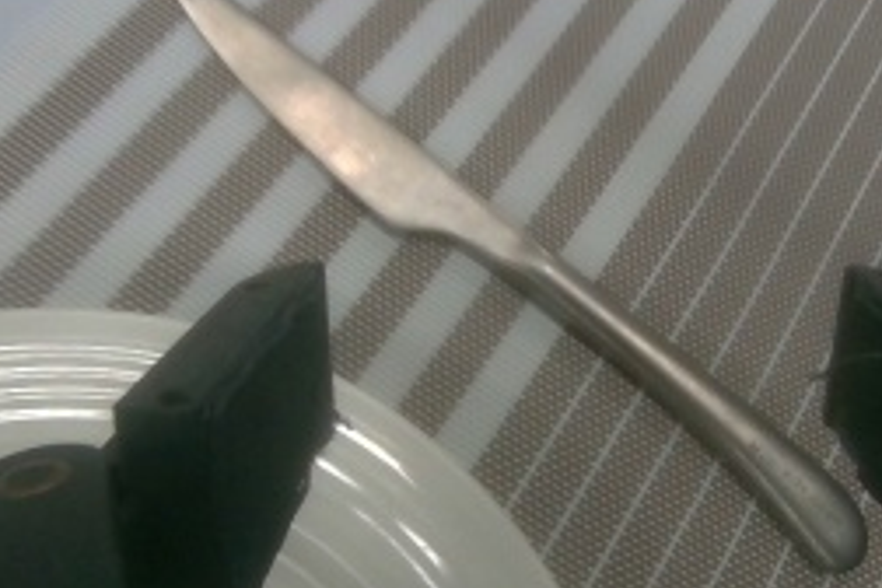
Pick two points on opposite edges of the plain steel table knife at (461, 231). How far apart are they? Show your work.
True size ≈ 22.0 cm
Edge pixels: (182, 10), (862, 549)
Size in pixels = √((862 - 182)² + (549 - 10)²) = 868 px
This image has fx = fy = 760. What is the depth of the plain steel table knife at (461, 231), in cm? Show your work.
Depth = focal length × true size / size in pixels = 760 × 22.0 / 868 = 19.3 cm
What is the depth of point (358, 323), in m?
0.187
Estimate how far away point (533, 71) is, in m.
0.213
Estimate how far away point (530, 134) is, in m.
0.208
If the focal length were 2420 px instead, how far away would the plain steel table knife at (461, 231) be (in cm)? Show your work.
Depth = focal length × true size / size in pixels = 2420 × 22.0 / 868 = 61.3 cm
